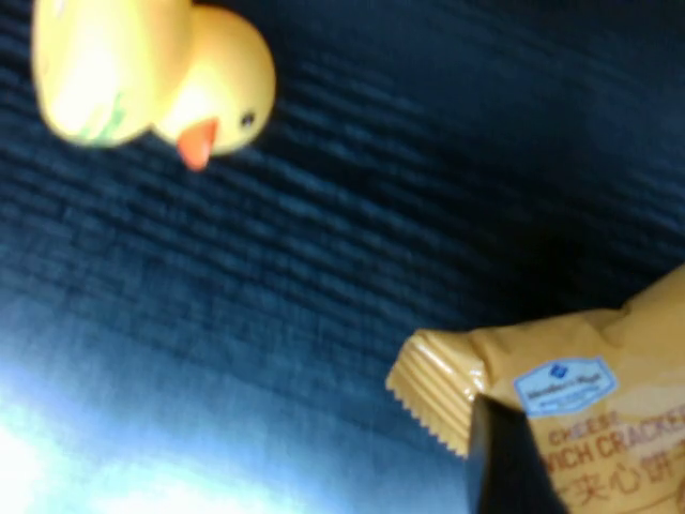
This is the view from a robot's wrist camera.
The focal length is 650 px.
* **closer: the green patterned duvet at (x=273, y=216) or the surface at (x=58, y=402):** Green patterned duvet not visible.
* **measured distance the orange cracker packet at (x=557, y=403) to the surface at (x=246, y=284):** 9 centimetres.
